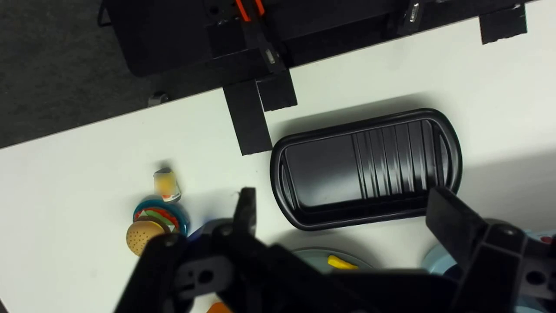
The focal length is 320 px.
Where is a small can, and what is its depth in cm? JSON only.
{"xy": [167, 186], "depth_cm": 51.2}
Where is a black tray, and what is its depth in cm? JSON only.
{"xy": [356, 171], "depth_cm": 47.6}
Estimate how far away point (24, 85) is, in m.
1.420
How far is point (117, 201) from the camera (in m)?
0.560
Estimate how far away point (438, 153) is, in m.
0.444
